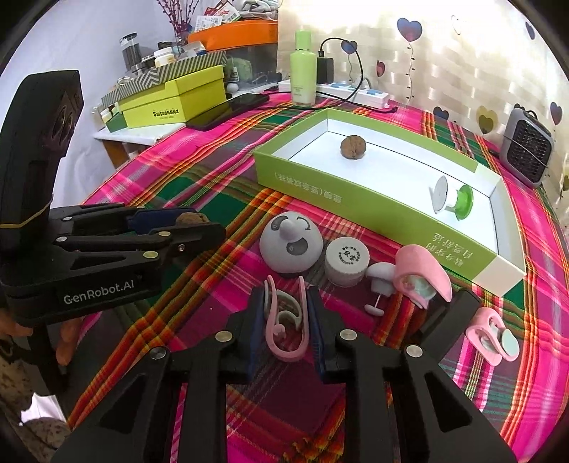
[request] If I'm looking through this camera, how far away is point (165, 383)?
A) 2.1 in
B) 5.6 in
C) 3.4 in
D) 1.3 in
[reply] A
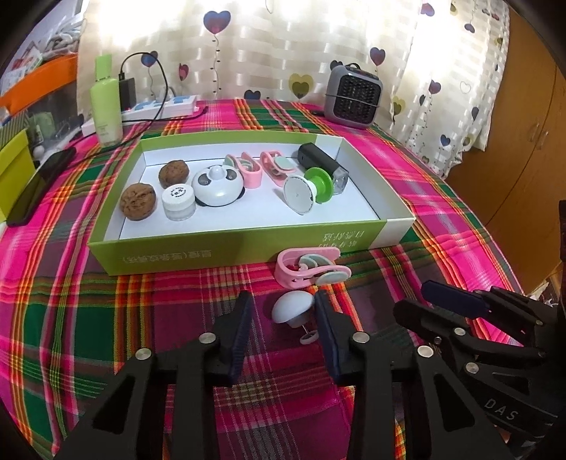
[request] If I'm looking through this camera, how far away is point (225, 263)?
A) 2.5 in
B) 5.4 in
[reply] B
